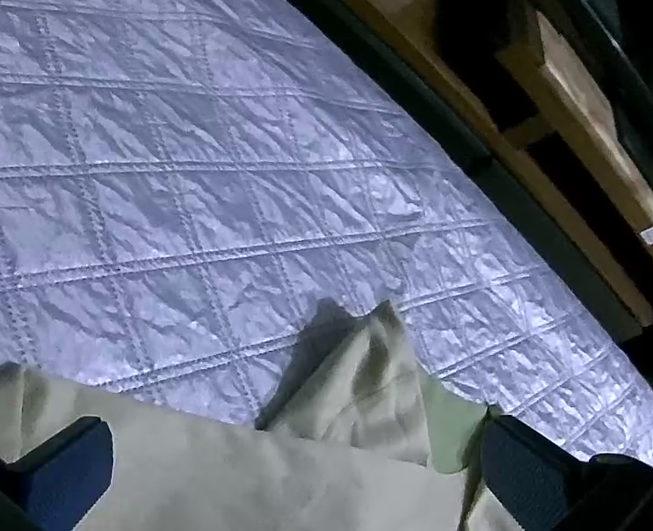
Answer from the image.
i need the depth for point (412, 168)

49.4 cm

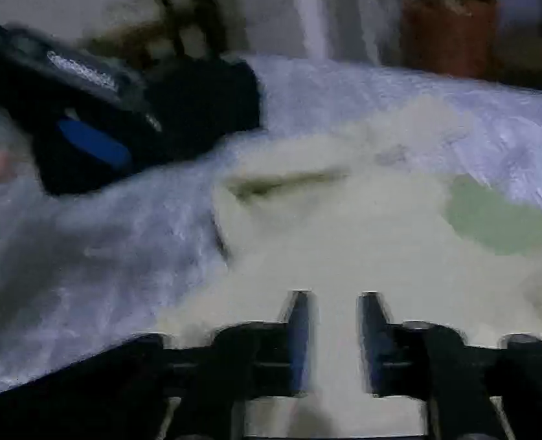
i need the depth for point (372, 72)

65.6 cm

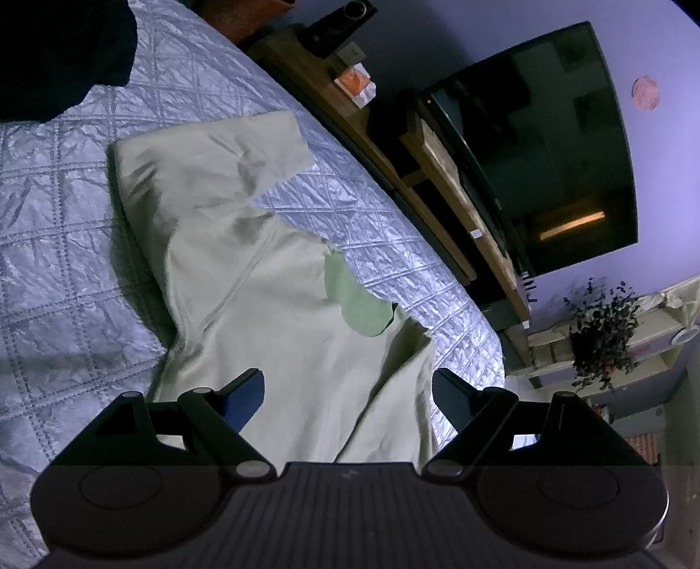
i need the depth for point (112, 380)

15.5 cm

